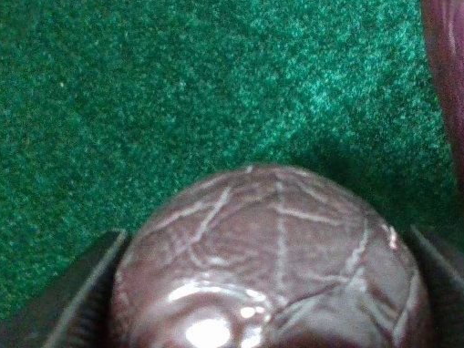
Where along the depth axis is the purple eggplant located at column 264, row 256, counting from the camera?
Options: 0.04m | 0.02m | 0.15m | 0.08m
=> 0.08m
